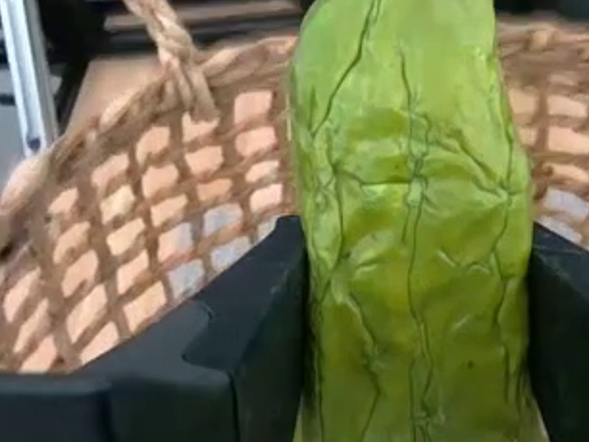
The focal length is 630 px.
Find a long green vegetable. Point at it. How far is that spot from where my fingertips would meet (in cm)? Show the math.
Where the fingertips would meet: at (419, 242), depth ≈ 10.9 cm
Long green vegetable: at (410, 162), depth ≈ 8.8 cm
Forward = object depth - fingertip depth = 8.8 - 10.9 = -2.1 cm
Right of the fingertips ≈ -0.3 cm
Down from the fingertips ≈ -1.5 cm
Total distance = √(forward² + right² + down²) = √((-2.1)² + (-0.3)² + (-1.5)²) = 2.6 cm
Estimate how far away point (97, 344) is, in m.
0.273
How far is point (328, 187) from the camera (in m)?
0.091
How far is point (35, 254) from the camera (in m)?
0.212
